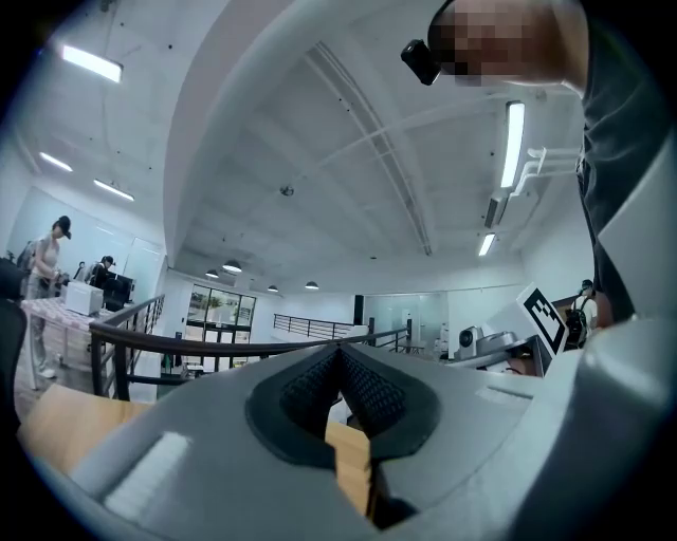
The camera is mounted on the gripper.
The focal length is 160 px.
the surface at 263,323 vs the surface at 483,267 nearer	surface at 483,267
the surface at 443,266 vs the surface at 216,264 nearer	surface at 443,266
the surface at 209,167 vs the surface at 310,257 nearer	surface at 209,167
